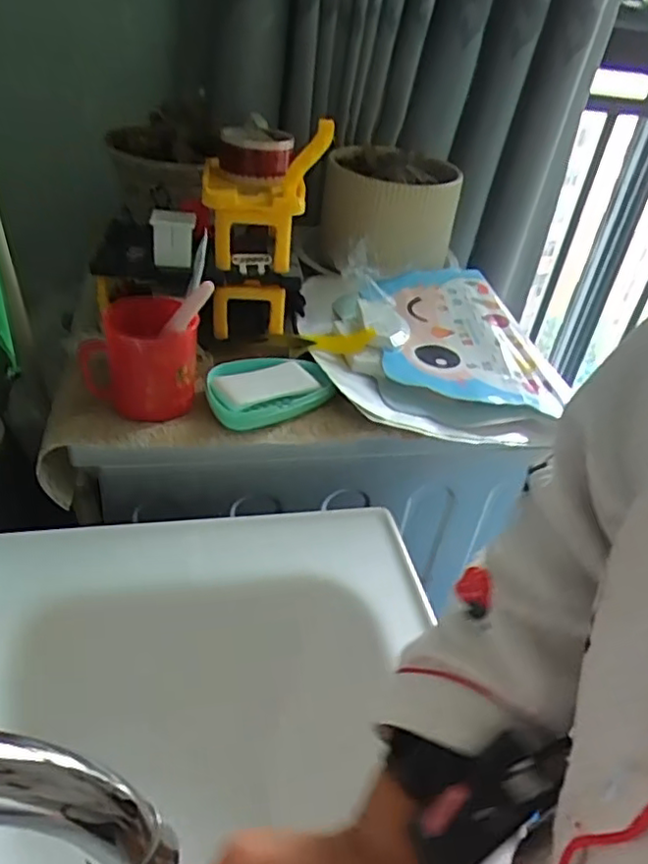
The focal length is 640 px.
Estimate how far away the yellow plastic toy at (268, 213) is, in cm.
73.1
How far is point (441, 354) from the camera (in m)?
0.75
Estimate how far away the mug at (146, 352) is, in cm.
62.1
